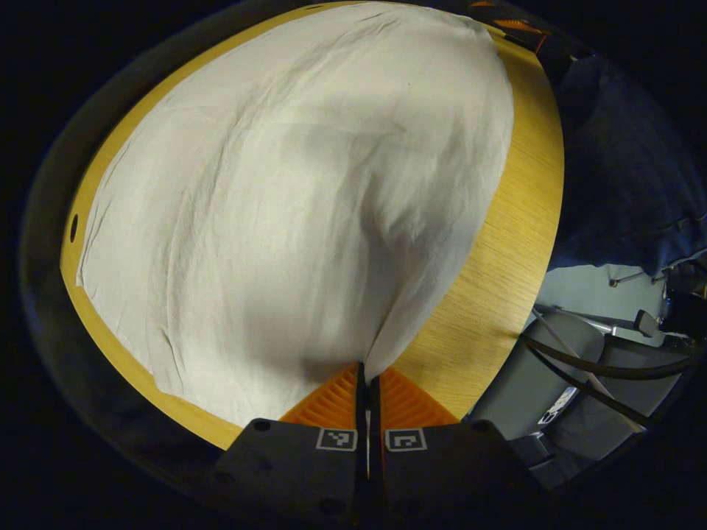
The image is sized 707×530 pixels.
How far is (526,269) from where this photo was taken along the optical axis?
12.2 centimetres

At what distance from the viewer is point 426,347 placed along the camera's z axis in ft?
0.418

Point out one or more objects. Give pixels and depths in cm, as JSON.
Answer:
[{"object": "grey chair", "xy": [529, 386], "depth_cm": 38.2}, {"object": "trousers", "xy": [297, 191], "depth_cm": 12.4}, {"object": "table", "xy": [518, 221], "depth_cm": 12.0}]

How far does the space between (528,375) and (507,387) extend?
0.212 feet

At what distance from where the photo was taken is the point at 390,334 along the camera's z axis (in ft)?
0.395

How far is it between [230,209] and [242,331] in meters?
0.086

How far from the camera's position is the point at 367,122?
0.117m

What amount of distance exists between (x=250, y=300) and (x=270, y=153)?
10.2cm

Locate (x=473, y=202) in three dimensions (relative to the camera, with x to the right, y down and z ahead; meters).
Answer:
(0.068, -0.041, 0.117)

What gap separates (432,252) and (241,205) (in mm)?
115

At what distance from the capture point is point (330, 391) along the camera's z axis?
0.100m

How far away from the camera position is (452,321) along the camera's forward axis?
12.6 centimetres

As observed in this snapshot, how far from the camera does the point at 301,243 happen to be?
123mm

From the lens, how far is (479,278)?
0.124 meters

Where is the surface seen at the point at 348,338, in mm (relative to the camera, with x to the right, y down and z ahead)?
(-3, 47, 128)
